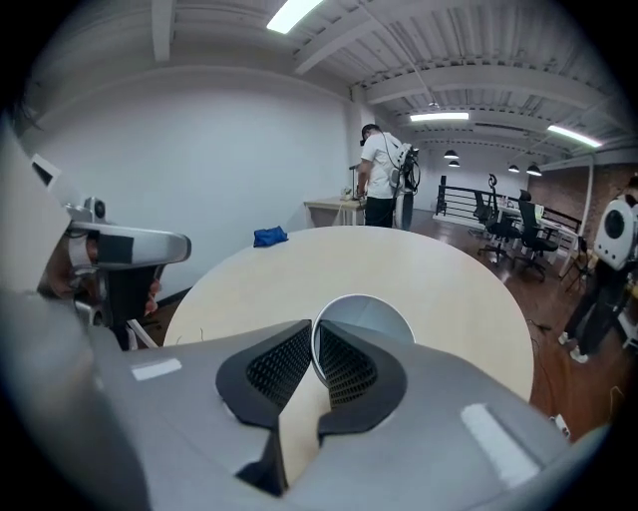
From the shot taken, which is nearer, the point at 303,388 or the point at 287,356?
the point at 287,356

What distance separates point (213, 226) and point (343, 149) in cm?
228.8

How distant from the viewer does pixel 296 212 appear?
2052mm

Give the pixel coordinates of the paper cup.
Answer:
[371,315]

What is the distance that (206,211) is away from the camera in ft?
4.428

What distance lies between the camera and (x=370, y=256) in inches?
19.62

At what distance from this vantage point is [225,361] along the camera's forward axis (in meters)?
0.053

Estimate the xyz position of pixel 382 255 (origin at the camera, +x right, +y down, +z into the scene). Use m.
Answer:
(0.217, 0.016, 0.504)

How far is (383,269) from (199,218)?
1.765m

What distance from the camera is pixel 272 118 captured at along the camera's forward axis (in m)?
1.444

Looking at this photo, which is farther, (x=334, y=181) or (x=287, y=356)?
(x=334, y=181)

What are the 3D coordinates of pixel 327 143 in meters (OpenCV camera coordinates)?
(0.107, -1.660, 2.036)

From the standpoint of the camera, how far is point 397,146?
111.3 cm

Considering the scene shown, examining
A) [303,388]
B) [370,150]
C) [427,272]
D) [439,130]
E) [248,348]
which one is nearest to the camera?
[248,348]

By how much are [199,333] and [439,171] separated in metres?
5.936

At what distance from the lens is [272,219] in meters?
1.863

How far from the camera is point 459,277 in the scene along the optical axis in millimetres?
333

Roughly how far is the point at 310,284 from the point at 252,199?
1.626m
